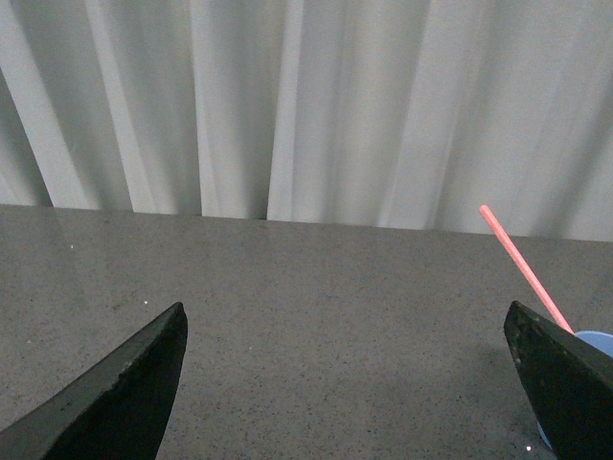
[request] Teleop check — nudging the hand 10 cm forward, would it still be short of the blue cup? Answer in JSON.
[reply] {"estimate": true}
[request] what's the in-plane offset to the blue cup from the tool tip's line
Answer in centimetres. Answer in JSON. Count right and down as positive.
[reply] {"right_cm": 26.2, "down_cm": 18.8}
